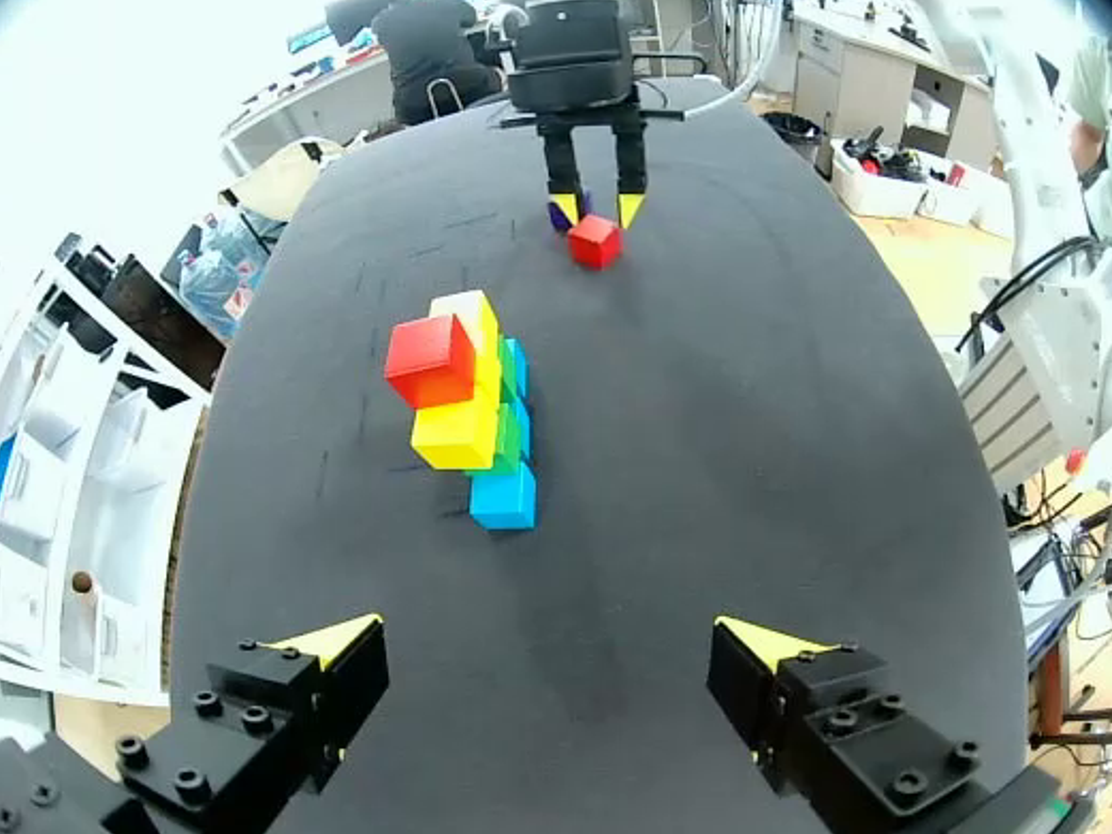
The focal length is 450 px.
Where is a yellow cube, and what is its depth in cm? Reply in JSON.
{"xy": [451, 434], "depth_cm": 19.5}
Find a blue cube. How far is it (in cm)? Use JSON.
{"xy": [504, 498], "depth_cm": 24.0}
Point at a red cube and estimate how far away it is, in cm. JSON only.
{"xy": [427, 370], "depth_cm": 17.8}
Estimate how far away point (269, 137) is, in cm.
199.6
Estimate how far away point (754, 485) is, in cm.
24.6
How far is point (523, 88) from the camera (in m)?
0.19
